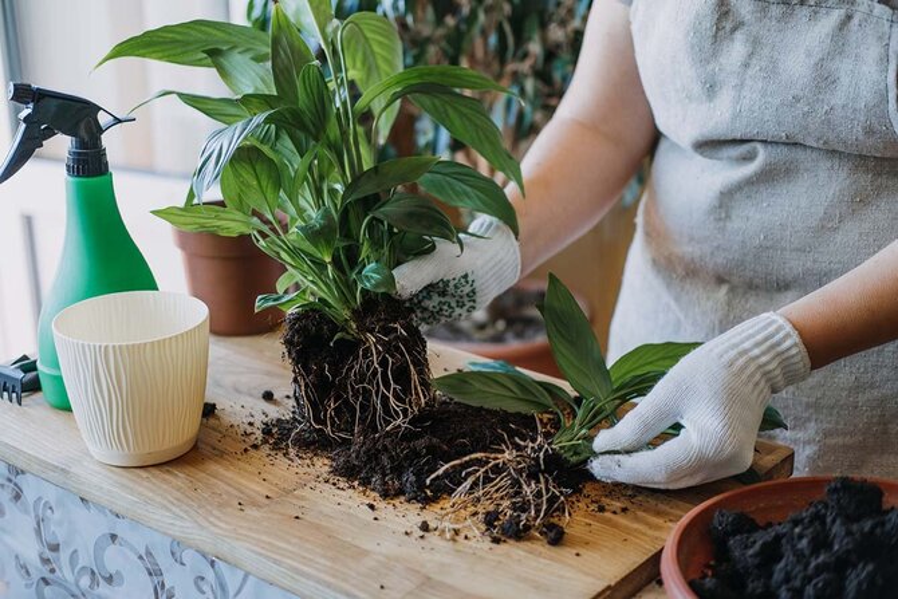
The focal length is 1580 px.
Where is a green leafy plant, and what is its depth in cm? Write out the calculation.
Position in the image: (570, 414)
Edges: (449, 513), (696, 345)
Size in pixels = √((696 − 449)² + (513 − 345)²) = 299 px
Real size ≈ 24.8 cm
Distance = focal length × real size / size in pixels = 1580 × 24.8 / 299 = 131.1 cm
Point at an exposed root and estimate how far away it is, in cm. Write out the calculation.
Position in the image: (357, 373)
Edges: (294, 382), (426, 362)
Size in pixels = √((426 − 294)² + (382 − 362)²) = 134 px
Real size ≈ 11.2 cm
Distance = focal length × real size / size in pixels = 1580 × 11.2 / 134 = 132.1 cm
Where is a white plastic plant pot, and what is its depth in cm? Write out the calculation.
Position in the image: (136, 373)
Edges: (129, 292), (144, 465)
Size in pixels = √((144 − 129)² + (465 − 292)²) = 174 px
Real size ≈ 13.9 cm
Distance = focal length × real size / size in pixels = 1580 × 13.9 / 174 = 126.2 cm
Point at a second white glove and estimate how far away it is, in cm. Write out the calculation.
Position in the image: (705, 409)
Edges: (601, 479), (796, 334)
Size in pixels = √((796 − 601)² + (479 − 334)²) = 243 px
Real size ≈ 19.0 cm
Distance = focal length × real size / size in pixels = 1580 × 19.0 / 243 = 123.5 cm
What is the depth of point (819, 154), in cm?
143.2
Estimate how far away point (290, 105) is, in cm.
127.3
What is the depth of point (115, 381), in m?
1.244
